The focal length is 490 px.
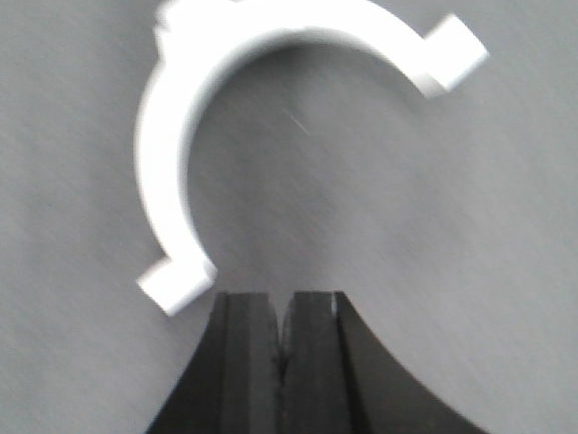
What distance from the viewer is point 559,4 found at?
0.637ft

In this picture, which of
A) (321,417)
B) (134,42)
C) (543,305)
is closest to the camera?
(321,417)

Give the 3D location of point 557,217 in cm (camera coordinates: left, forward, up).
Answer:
(-10.9, 20.5, 0.0)

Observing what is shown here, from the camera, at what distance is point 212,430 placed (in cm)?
7.3

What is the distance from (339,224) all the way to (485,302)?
6.9 cm

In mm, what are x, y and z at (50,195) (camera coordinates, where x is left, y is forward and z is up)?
(94, 194, 8)

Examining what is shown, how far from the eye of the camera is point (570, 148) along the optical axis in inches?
7.94

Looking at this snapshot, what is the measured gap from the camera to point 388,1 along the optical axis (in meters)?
0.190

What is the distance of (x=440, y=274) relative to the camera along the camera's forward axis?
205 mm

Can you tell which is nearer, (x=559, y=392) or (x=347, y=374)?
(x=347, y=374)

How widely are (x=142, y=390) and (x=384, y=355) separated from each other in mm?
144

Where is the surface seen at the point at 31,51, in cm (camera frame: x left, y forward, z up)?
(10.0, 18.7, 6.4)

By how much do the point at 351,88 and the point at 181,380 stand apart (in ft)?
0.459

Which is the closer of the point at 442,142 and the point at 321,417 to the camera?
the point at 321,417

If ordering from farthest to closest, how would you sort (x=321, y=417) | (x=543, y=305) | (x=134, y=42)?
1. (x=543, y=305)
2. (x=134, y=42)
3. (x=321, y=417)

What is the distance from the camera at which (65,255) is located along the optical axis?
19.7cm

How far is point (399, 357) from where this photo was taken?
21.1cm

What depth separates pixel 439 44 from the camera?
7.41 inches

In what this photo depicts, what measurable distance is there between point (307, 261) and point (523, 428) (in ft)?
0.383

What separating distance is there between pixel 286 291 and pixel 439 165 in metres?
0.080

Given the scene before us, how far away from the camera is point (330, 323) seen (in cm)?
10.2

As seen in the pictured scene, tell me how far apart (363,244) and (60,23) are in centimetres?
14.7
